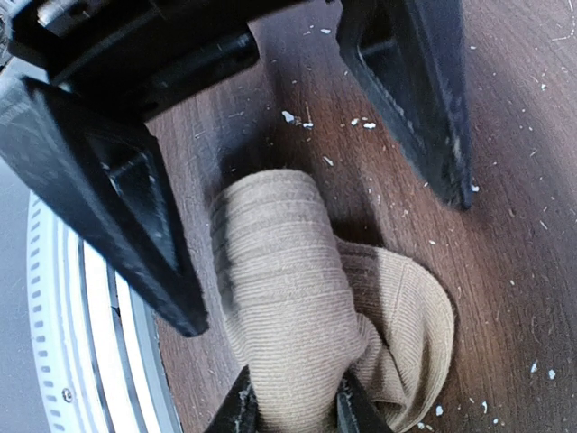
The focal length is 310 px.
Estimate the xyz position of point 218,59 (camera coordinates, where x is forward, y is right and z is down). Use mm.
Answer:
(85, -23, -48)

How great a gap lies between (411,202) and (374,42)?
0.060 m

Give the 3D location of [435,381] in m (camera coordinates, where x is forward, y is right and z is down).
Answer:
(0.090, 0.051, 0.059)

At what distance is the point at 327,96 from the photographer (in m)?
0.134

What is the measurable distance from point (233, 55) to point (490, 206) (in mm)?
108

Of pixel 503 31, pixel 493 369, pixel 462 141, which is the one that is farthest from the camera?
pixel 503 31

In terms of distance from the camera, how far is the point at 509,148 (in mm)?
103

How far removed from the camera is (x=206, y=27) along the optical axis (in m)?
0.072

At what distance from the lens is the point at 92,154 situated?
0.061 meters

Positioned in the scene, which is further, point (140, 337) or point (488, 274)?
point (140, 337)

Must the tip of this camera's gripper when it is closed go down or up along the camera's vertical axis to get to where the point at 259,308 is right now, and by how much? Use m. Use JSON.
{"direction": "up", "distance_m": 0.031}

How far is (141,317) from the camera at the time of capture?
138 mm

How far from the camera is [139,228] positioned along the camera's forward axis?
0.070 m

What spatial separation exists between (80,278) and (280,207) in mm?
155

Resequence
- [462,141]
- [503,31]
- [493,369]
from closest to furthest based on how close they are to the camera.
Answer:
[462,141] → [493,369] → [503,31]

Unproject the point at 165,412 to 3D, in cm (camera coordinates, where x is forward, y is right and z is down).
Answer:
(12.2, -6.4, 9.9)

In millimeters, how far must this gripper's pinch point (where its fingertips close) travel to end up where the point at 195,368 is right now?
57

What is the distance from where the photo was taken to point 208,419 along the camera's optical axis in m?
0.115

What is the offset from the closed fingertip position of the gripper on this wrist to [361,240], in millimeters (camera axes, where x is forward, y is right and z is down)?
(23, 24, -45)

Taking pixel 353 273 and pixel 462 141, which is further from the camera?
pixel 353 273

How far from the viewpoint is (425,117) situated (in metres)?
0.071

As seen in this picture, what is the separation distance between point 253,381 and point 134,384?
0.348 ft

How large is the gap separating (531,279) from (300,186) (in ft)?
0.309

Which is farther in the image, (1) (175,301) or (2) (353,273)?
(2) (353,273)

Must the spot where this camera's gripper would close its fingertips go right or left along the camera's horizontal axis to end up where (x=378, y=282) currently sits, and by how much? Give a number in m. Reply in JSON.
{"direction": "right", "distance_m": 0.027}

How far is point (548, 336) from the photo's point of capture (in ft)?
0.270
